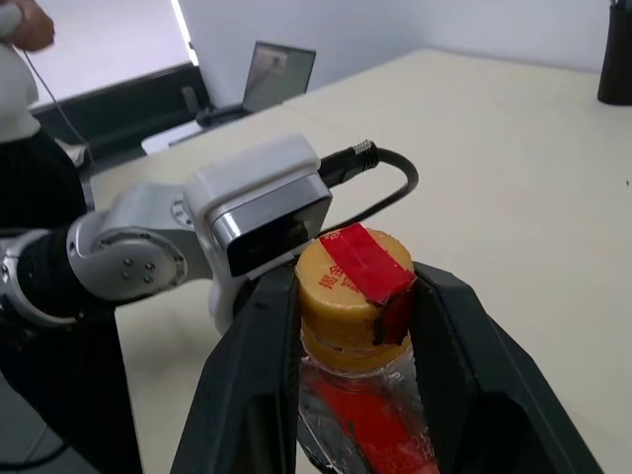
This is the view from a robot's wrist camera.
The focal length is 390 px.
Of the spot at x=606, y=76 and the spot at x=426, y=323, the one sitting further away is the spot at x=606, y=76.
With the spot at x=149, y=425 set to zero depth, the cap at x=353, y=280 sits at -18.9 cm.
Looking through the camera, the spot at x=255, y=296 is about 7.8 cm away.
